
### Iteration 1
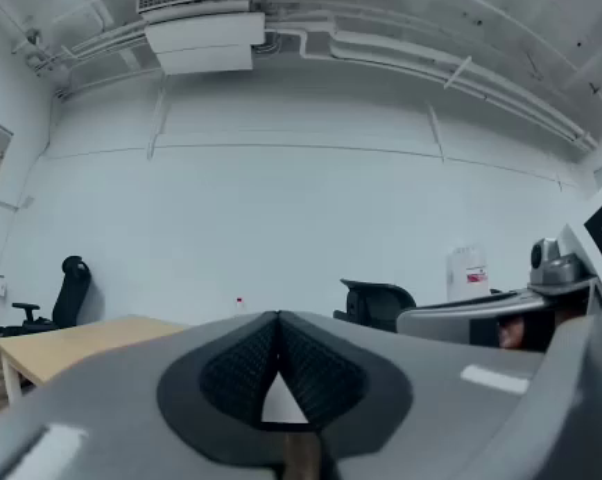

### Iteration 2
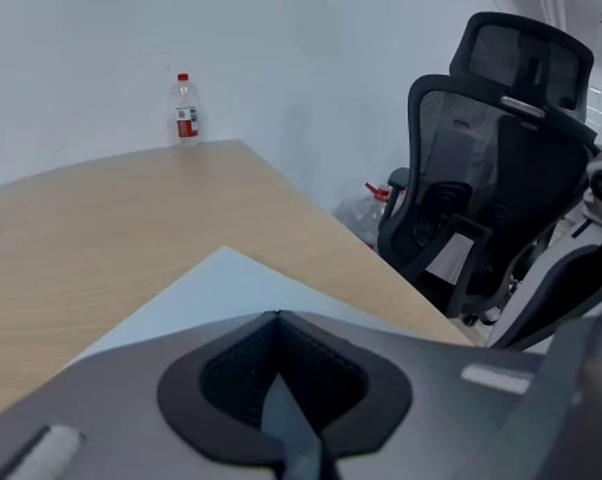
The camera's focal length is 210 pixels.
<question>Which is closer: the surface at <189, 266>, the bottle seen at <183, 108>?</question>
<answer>The surface at <189, 266>.</answer>
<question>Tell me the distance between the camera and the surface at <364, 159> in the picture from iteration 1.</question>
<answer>1.63 meters.</answer>
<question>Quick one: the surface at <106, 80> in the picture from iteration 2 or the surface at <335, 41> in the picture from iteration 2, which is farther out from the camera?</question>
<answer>The surface at <335, 41> in the picture from iteration 2.</answer>
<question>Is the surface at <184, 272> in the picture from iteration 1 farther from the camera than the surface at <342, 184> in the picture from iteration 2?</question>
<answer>Yes.</answer>
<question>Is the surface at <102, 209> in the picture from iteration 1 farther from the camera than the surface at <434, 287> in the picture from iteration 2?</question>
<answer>Yes.</answer>
